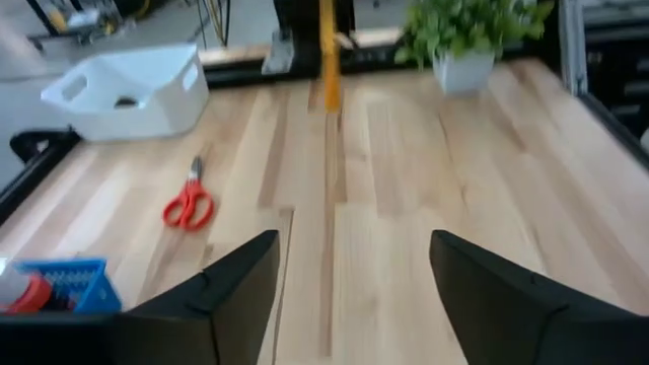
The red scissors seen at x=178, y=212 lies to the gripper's left.
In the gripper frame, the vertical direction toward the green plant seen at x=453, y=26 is up.
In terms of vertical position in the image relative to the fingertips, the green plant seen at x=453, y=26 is further up.
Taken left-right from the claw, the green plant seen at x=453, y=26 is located 14cm to the right.
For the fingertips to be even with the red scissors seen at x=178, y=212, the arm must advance 24cm.
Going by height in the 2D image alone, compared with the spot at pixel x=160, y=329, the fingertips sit higher.
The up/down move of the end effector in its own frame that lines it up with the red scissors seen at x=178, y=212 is 10cm down.
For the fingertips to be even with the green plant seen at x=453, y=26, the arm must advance 33cm.
